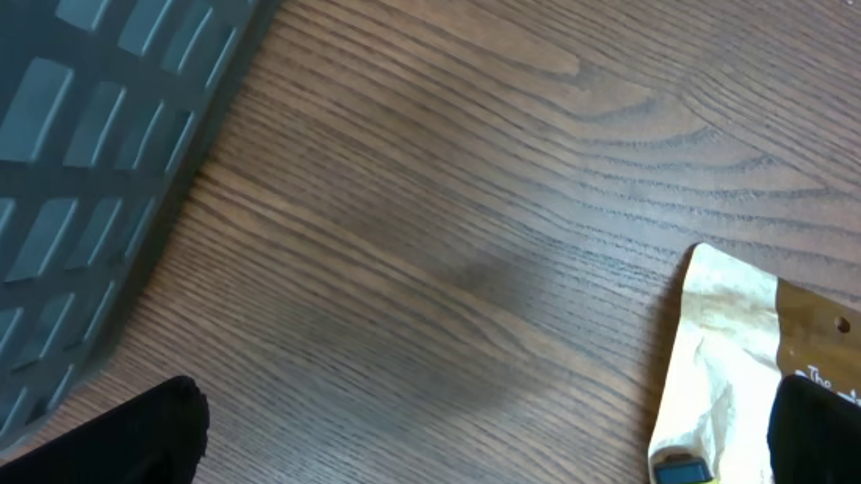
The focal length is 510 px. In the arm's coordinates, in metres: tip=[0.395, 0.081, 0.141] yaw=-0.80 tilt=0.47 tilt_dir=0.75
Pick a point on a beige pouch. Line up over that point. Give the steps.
Beige pouch: pixel (763, 332)
Going straight down, the gripper lands at: (473, 302)
Error right in the picture ≈ 0.130 m
Error up in the picture ≈ -0.010 m
Picture right, in the arm's axes = (cos(yaw), sin(yaw)) = (cos(-0.80), sin(-0.80)) = (0.697, -0.717)
Picture up, in the arm's axes = (-sin(yaw), cos(yaw)) = (0.717, 0.697)
Move = error right × picture right + error up × picture up = 0.130 × (0.697, -0.717) + (-0.010) × (0.717, 0.697) = (0.083, -0.100) m
Goal = tip + move = (0.395, 0.081) + (0.083, -0.100) = (0.478, -0.019) m
Length of the move = √(0.083² + (-0.100)²) = 0.130 m
Lined up to begin with (within 0.02 m)? 0.130 ≥ 0.02, so no
